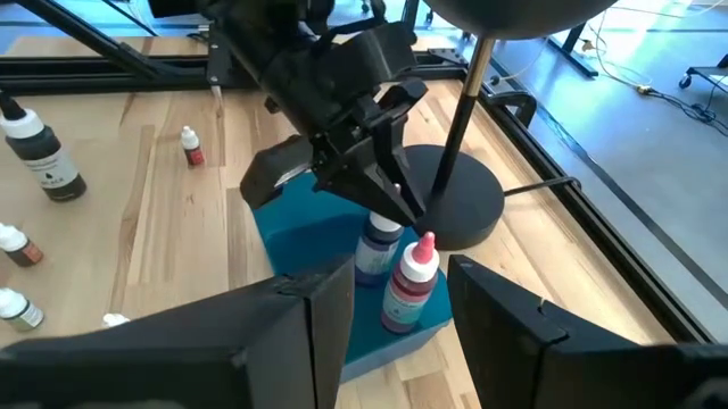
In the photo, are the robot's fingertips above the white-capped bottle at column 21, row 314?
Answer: Yes.
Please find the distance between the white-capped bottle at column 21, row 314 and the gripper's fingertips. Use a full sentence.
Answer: The Euclidean distance from the gripper fingertips to the white-capped bottle at column 21, row 314 is 33.7 cm.
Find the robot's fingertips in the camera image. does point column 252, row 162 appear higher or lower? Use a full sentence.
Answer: In the camera image, point column 252, row 162 appears higher than the robot's fingertips.
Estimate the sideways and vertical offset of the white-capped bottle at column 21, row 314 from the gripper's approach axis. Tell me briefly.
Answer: It's 28.2 cm to the left and 12.2 cm down.
